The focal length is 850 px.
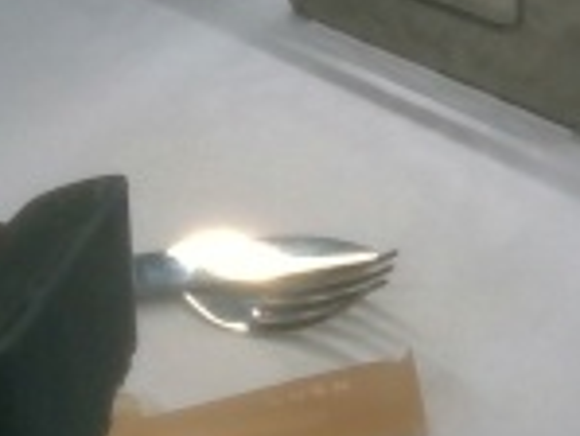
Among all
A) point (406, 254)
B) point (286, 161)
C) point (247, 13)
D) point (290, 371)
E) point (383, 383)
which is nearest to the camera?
point (383, 383)

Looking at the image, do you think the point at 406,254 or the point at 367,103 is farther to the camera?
the point at 367,103

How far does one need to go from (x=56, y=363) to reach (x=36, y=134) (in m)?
0.26

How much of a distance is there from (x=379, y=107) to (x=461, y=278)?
0.08m

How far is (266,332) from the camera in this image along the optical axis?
23.8 cm

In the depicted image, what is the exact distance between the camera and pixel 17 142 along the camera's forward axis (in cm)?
31.9

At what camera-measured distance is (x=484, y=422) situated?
0.21 meters

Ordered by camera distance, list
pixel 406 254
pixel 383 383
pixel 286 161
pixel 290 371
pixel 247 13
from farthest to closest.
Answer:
pixel 247 13 > pixel 286 161 > pixel 406 254 > pixel 290 371 > pixel 383 383

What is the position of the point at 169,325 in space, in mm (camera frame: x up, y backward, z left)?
(-31, -247, 34)

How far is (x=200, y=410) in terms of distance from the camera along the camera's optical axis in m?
0.21

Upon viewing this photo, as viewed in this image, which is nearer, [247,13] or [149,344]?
[149,344]

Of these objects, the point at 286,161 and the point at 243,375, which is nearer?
the point at 243,375

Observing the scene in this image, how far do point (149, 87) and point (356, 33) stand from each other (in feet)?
0.27

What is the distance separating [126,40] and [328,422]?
0.21m

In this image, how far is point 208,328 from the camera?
244 mm

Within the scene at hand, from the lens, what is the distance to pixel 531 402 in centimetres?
21.0

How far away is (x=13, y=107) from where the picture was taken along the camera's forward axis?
33.6cm

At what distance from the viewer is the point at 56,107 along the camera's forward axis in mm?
331

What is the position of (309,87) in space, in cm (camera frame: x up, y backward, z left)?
(4.9, -31.4, -0.8)

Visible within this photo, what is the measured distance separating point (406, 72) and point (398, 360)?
136mm

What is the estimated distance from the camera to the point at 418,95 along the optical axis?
29.9 cm

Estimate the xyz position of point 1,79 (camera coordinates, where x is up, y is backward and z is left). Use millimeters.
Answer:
(58, -353, 120)

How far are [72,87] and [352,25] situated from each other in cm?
11.5
